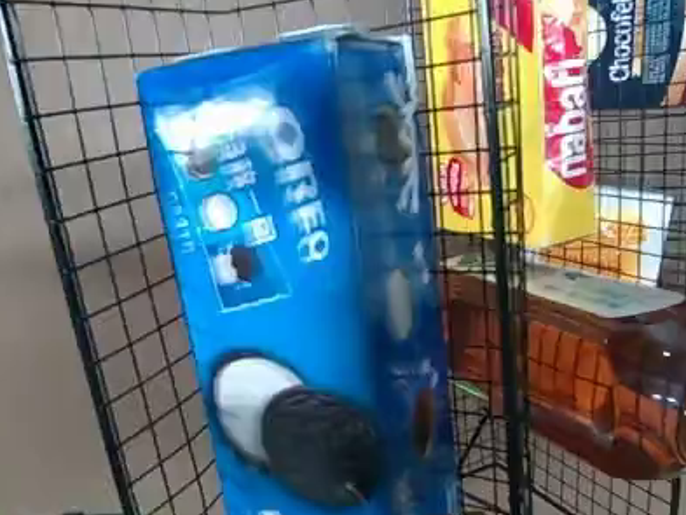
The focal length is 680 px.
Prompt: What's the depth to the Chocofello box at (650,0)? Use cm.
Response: 43.5 centimetres

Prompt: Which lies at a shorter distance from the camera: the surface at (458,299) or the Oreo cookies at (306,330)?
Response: the Oreo cookies at (306,330)

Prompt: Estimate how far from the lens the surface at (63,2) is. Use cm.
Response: 69.0 centimetres

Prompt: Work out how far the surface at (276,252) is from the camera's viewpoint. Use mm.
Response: 186 millimetres

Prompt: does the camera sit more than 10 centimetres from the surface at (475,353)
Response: yes

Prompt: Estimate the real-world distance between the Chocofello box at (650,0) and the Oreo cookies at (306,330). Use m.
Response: 0.363 metres

